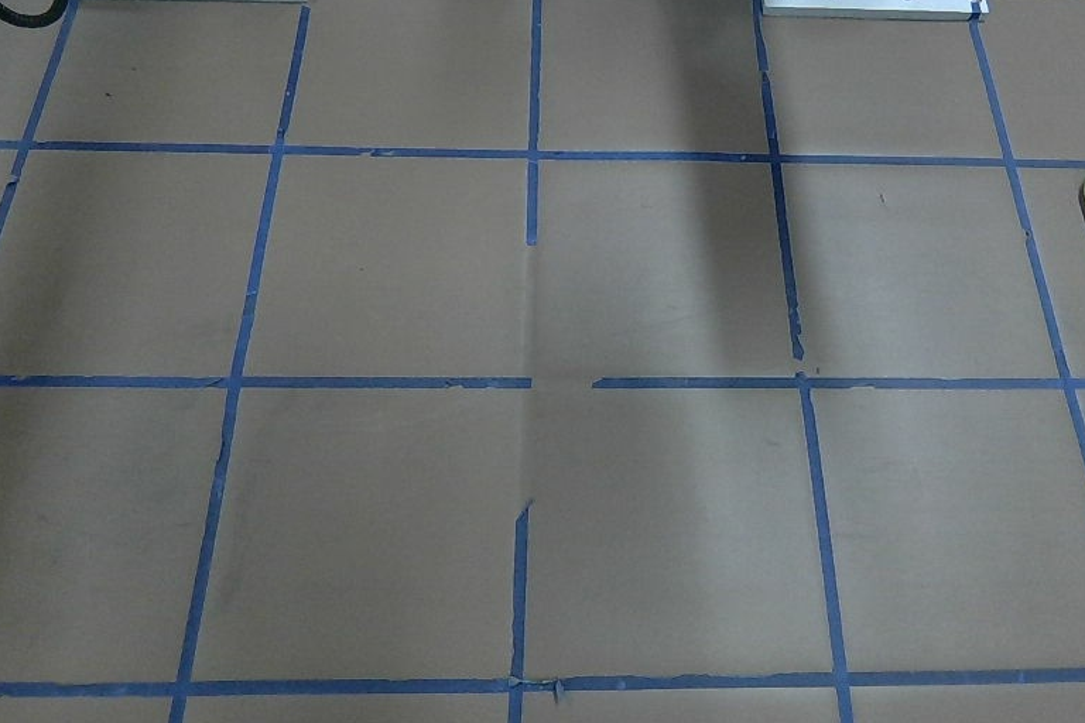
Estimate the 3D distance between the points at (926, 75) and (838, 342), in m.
0.335
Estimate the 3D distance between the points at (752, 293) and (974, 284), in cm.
21.1
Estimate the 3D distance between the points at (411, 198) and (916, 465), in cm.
51.4
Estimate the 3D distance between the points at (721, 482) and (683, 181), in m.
0.295
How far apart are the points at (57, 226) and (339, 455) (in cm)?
35.5
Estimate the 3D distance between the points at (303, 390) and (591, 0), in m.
0.516
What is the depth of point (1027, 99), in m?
1.035
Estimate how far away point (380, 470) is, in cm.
80.7
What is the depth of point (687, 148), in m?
0.983
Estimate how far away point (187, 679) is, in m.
0.725
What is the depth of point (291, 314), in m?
0.872
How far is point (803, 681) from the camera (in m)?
0.743
